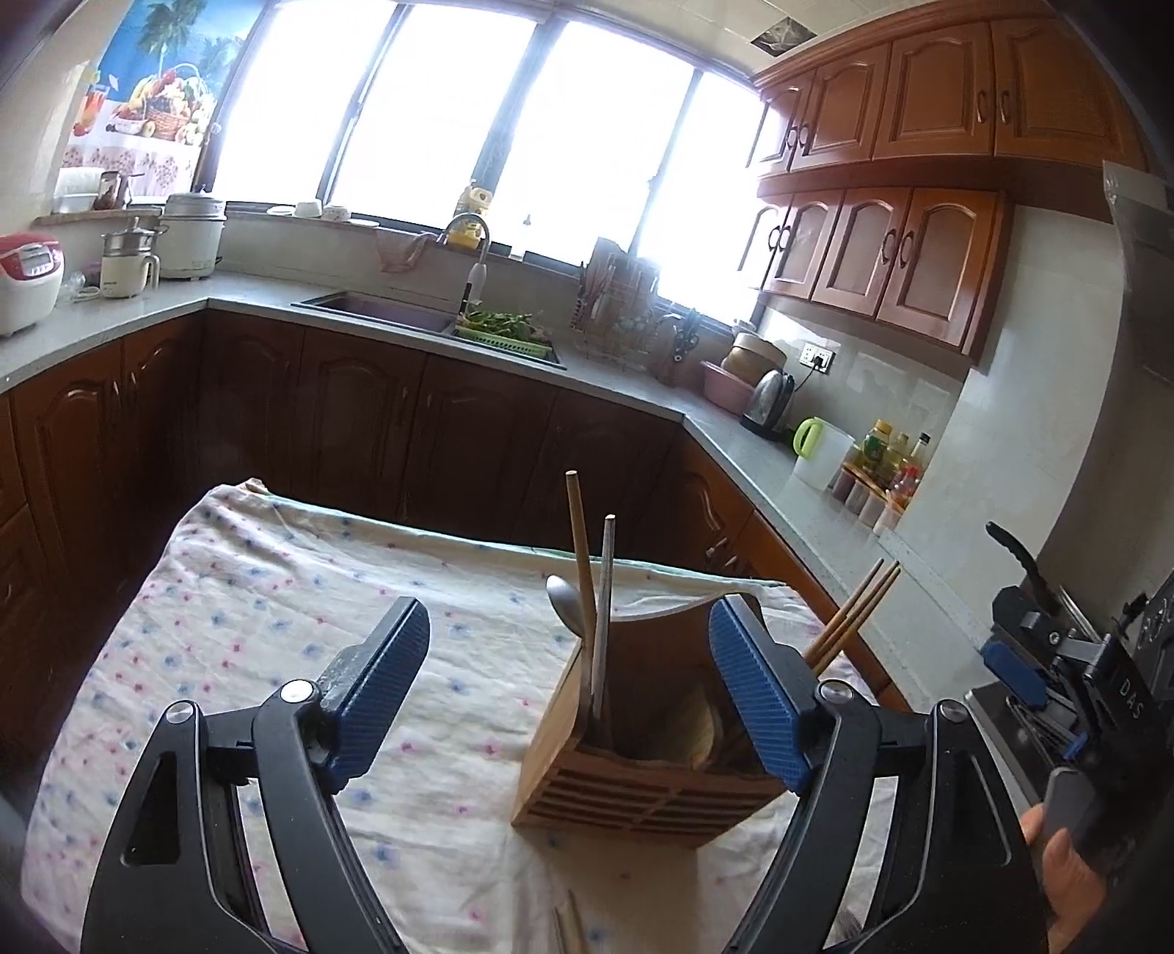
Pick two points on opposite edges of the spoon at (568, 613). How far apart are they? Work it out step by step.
True size ≈ 3.0 cm
Edges: (556, 575), (576, 635)
Size in the image = √((576 − 556)² + (635 − 575)²) = 63 px
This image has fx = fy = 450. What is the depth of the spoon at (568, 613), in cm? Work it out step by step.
Depth = focal length × true size / size in the image = 450 × 3.0 / 63 = 21.4 cm
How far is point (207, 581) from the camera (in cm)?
29.6
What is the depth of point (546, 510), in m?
1.33
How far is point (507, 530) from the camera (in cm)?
135.2
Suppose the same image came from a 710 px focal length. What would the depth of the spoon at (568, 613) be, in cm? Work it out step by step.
Depth = focal length × true size / size in the image = 710 × 3.0 / 63 = 33.8 cm
